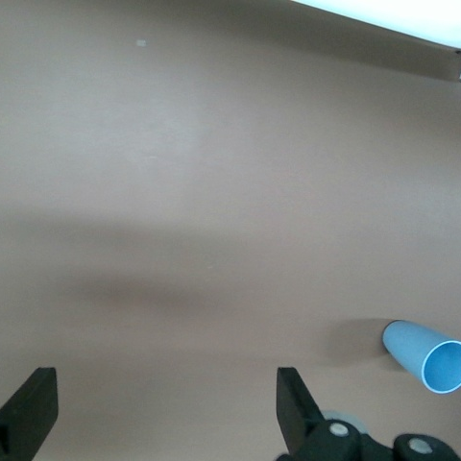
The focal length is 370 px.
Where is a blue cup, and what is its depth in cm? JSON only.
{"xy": [439, 359], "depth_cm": 55.8}
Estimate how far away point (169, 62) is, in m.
0.491
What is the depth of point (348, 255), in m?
0.579
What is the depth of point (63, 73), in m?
0.476
